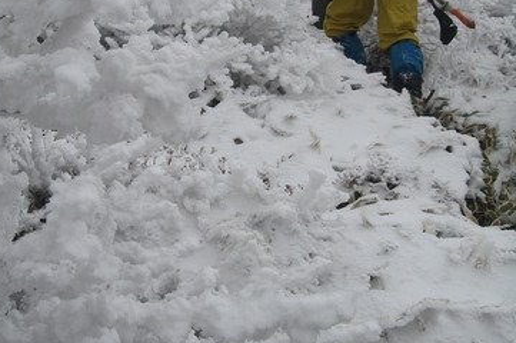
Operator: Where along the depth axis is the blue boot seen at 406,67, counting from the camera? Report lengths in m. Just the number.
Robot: 3.53
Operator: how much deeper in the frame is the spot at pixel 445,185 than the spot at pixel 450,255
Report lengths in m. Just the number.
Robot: 0.52
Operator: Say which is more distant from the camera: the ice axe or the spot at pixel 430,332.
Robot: ice axe
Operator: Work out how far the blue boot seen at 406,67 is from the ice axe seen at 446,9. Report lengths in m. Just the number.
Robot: 0.64
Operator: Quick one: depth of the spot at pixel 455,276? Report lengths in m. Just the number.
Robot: 2.05
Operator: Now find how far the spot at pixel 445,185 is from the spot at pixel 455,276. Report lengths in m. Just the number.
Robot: 0.65
